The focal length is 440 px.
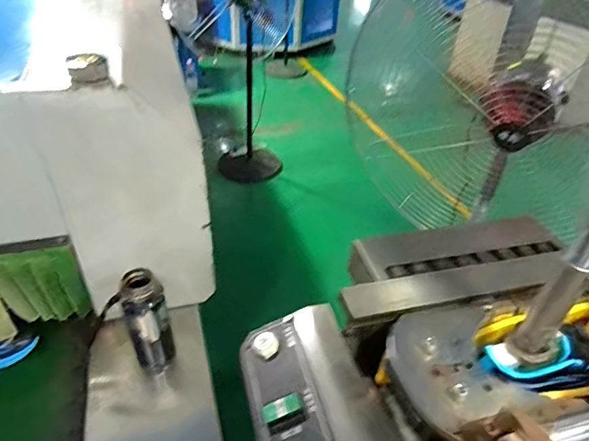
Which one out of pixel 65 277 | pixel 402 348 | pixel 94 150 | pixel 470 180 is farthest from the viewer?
pixel 470 180

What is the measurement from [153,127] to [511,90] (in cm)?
68.0

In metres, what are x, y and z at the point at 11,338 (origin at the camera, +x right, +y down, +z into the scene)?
(-0.598, 0.249, 0.921)

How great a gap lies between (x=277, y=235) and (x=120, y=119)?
6.771 feet

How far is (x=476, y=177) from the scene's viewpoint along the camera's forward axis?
1.145 m

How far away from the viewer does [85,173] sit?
78.2 cm

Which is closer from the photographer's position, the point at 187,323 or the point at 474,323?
the point at 474,323

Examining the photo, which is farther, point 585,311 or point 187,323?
point 187,323

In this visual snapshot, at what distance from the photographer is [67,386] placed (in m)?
0.913

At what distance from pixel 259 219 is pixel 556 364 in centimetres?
225.1

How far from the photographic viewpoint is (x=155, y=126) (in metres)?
0.766

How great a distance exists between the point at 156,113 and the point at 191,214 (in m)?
0.235

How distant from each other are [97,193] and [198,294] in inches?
13.07

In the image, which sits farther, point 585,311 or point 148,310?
point 148,310

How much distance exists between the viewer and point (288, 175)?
2.777m

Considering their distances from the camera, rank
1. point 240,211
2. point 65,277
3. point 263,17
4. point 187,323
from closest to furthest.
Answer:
point 65,277
point 187,323
point 263,17
point 240,211

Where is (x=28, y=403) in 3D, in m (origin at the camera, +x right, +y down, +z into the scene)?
(-0.543, 0.374, 0.892)

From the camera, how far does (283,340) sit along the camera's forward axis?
676 millimetres

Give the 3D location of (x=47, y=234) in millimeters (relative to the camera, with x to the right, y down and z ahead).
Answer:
(-475, 27, 839)

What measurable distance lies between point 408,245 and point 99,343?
68.7 cm

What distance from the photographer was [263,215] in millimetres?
2745

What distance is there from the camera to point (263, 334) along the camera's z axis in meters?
0.680

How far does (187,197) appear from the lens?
88.7 centimetres
